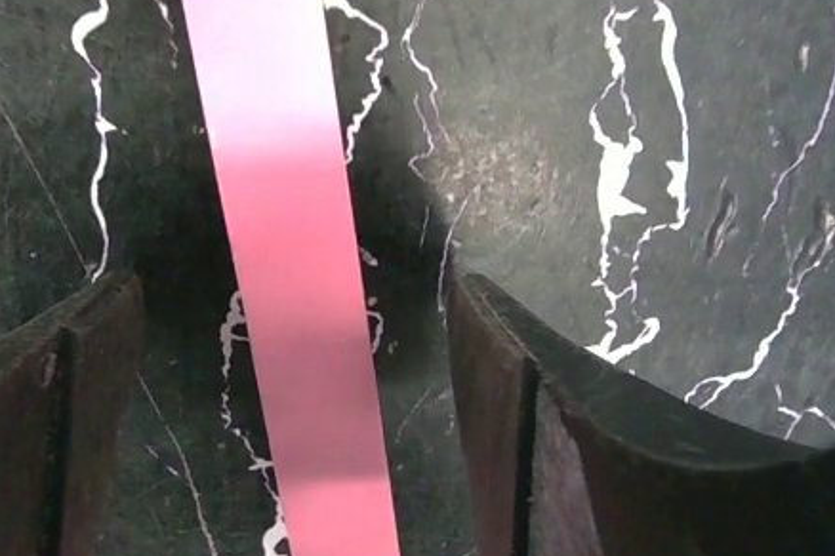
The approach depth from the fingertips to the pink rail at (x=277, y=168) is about 0.016 m.
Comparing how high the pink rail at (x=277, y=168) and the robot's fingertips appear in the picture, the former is higher.
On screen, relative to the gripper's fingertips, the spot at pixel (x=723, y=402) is lower.
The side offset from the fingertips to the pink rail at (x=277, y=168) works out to 0.002 m left.
